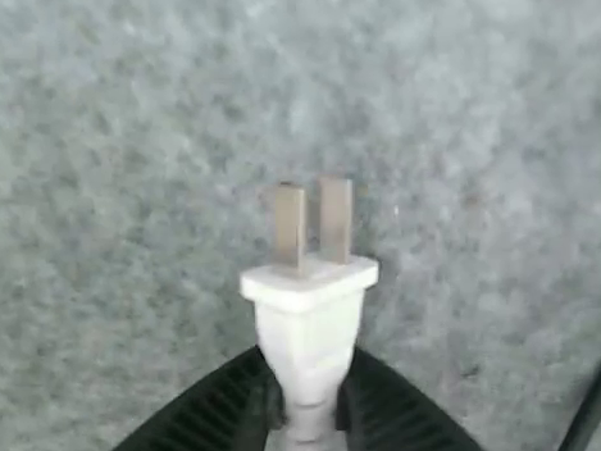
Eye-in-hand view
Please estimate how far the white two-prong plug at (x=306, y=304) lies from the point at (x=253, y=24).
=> about 4.5 centimetres
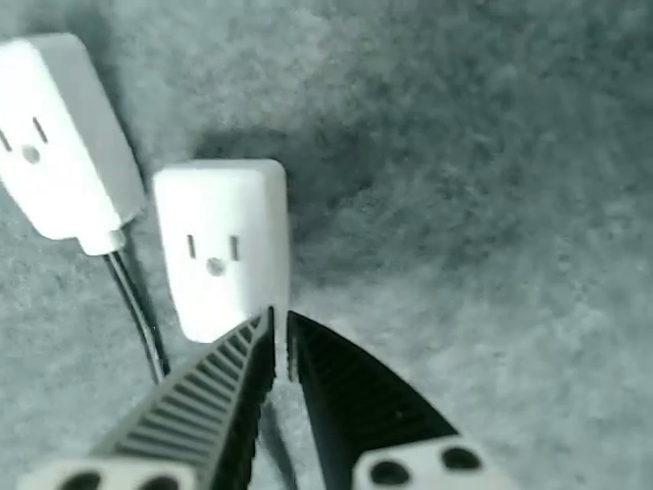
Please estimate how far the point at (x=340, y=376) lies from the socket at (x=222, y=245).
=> about 5.7 centimetres
